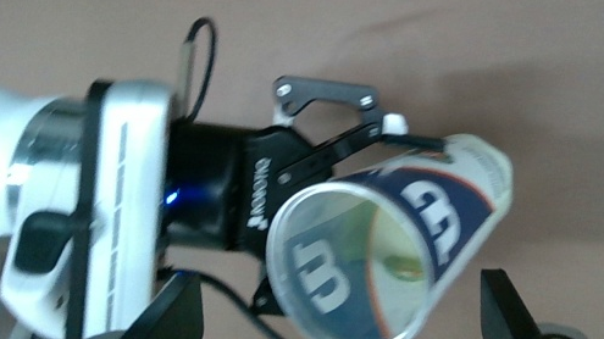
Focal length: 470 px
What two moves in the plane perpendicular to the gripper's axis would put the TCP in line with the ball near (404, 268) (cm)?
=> You'd move 2.8 centimeters right and 3.1 centimeters down.
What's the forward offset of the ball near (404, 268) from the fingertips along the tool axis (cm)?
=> The ball near (404, 268): 7.2 centimeters.
